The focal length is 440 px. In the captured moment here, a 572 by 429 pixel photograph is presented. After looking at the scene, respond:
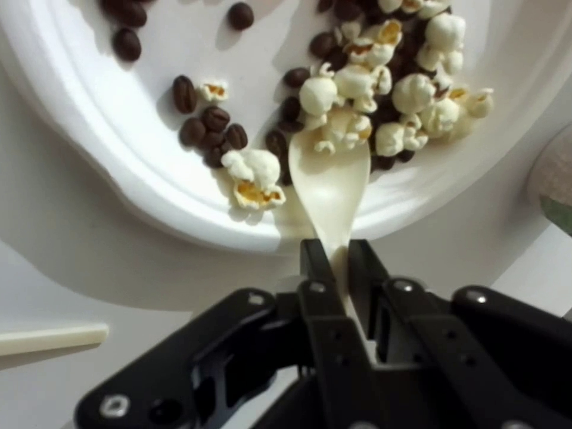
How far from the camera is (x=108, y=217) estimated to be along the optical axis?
16.9 centimetres

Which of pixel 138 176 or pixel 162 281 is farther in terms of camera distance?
pixel 162 281

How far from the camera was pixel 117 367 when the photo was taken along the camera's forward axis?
0.692 feet

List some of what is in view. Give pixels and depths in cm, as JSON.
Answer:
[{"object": "white bowl", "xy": [161, 187], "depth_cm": 15.3}, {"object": "spoon", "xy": [329, 184], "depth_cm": 18.2}]

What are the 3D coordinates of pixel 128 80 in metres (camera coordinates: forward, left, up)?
(0.141, 0.052, 0.044)

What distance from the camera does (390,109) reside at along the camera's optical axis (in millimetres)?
188

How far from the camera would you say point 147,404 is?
0.270 feet

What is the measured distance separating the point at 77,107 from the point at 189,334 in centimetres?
7.9

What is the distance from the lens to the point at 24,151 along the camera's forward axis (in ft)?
0.472

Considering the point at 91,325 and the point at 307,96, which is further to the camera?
the point at 91,325

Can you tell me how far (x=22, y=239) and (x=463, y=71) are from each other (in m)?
0.194

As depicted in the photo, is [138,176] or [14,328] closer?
[138,176]

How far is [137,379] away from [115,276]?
0.105m

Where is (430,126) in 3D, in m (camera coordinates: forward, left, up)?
(0.196, -0.063, 0.039)

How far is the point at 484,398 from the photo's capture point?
7.8 centimetres

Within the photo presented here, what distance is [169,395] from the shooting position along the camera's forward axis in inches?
3.36

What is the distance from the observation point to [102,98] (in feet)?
0.452

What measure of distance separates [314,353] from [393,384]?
1.7cm
